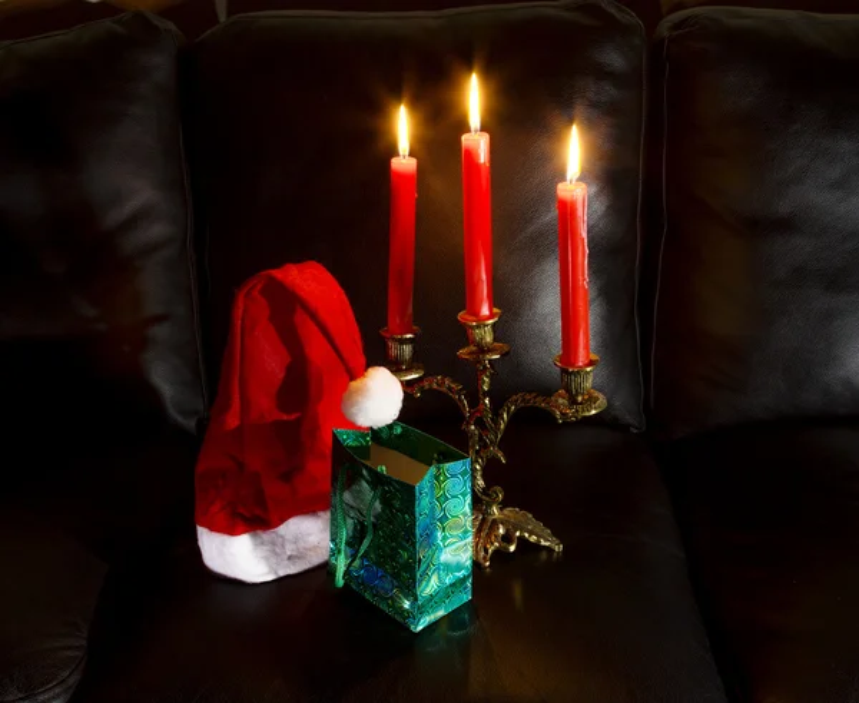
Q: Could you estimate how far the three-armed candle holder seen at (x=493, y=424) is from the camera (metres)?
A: 1.271
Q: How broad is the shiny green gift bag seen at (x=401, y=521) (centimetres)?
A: 11.9
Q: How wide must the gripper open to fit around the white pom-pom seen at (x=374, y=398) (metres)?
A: 0.052
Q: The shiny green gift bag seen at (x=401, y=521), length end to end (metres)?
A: 0.169
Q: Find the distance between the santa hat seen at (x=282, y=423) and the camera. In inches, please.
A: 52.1
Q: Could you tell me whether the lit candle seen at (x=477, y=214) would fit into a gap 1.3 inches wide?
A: Yes.
